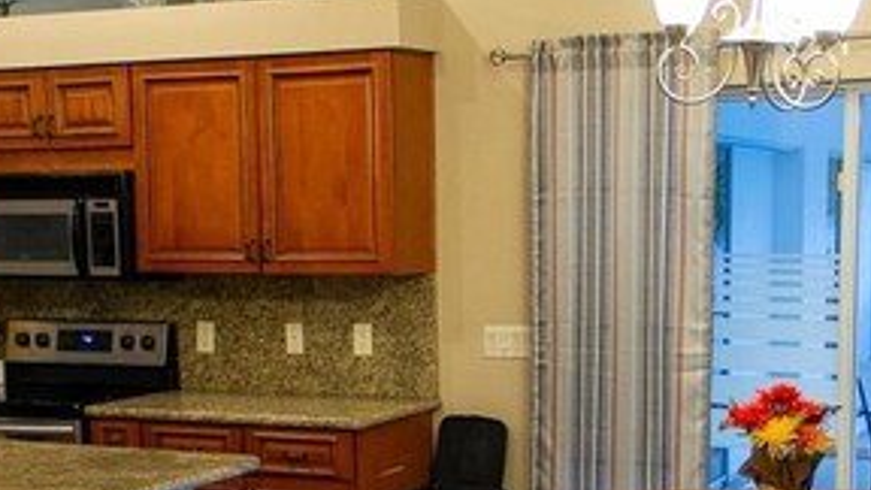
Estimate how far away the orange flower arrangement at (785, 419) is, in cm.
320.7
